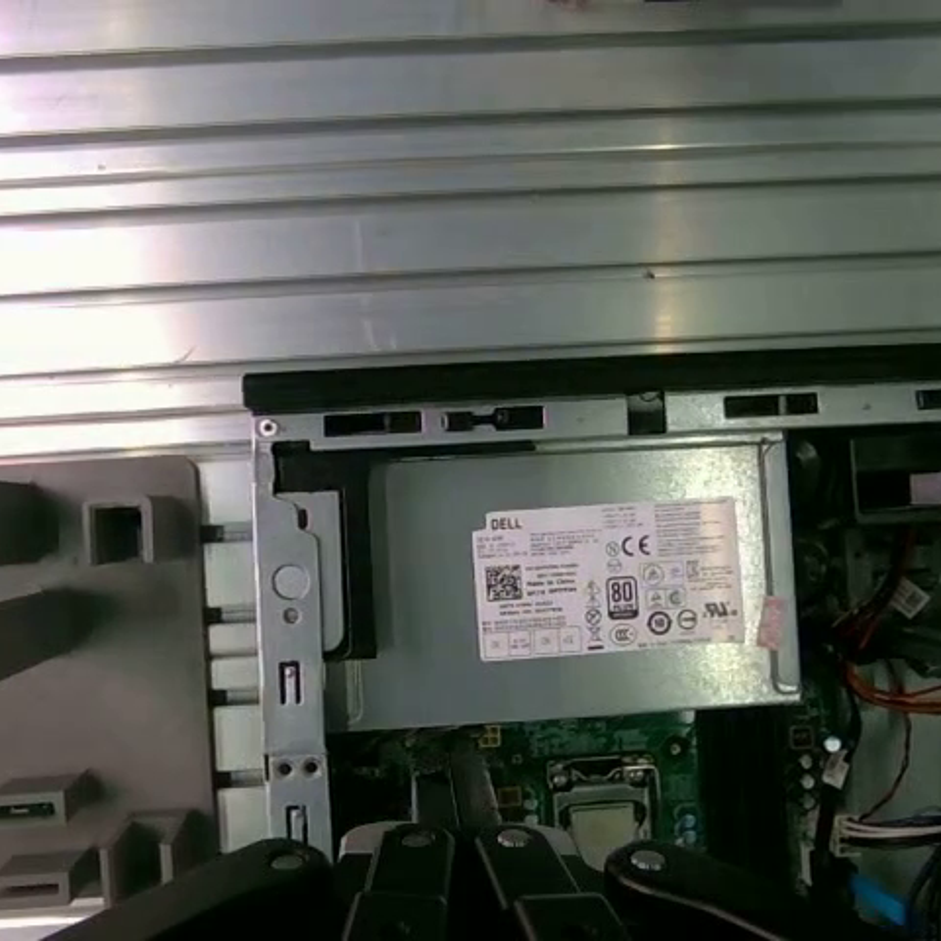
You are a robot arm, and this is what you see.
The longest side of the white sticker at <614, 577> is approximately 7.6 centimeters.
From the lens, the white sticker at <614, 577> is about 22.2 centimeters away.
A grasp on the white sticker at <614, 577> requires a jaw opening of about 4.2 centimeters.
